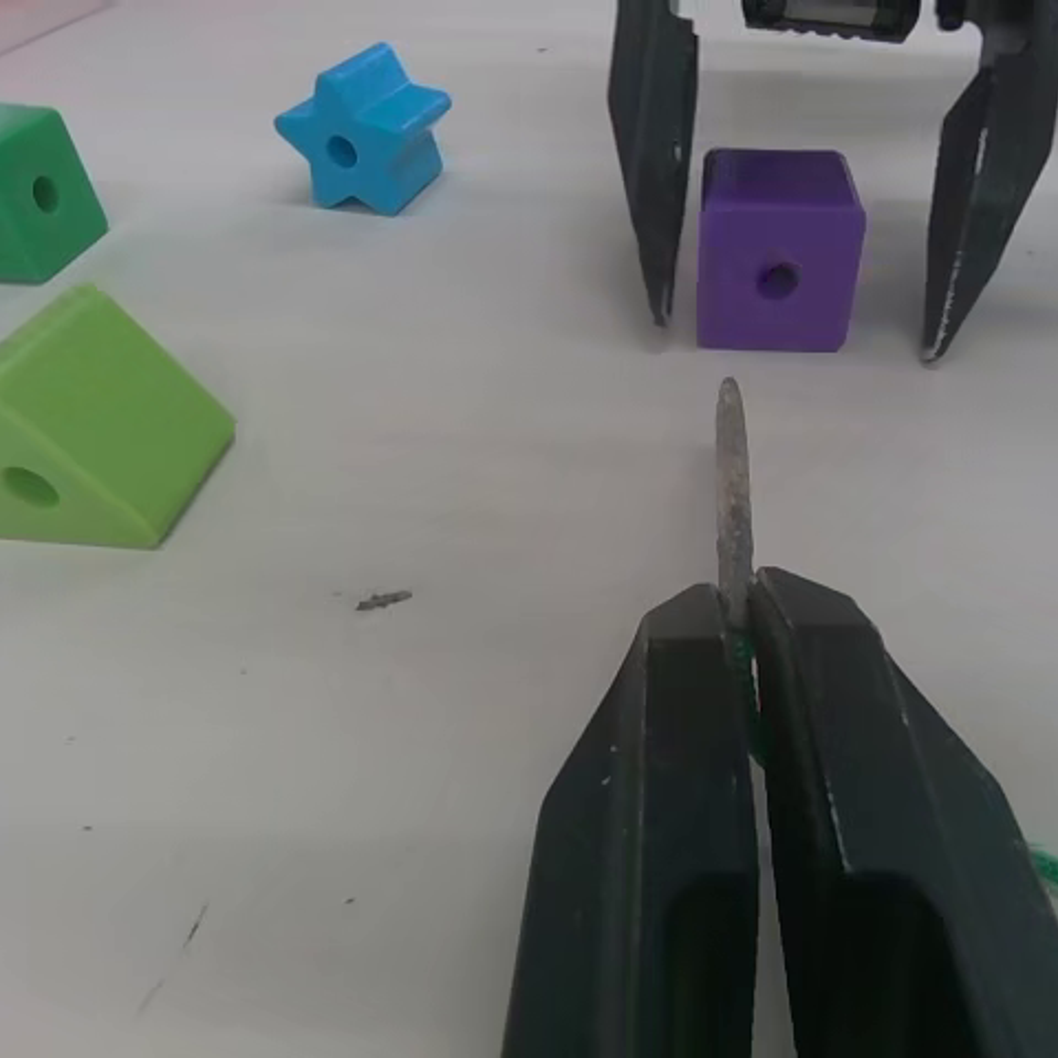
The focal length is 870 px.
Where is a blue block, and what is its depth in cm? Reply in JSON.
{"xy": [364, 137], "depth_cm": 20.1}
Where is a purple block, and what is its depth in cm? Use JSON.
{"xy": [781, 210], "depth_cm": 15.1}
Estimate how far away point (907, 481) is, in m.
0.141
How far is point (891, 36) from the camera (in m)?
0.176
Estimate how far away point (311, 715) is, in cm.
10.9
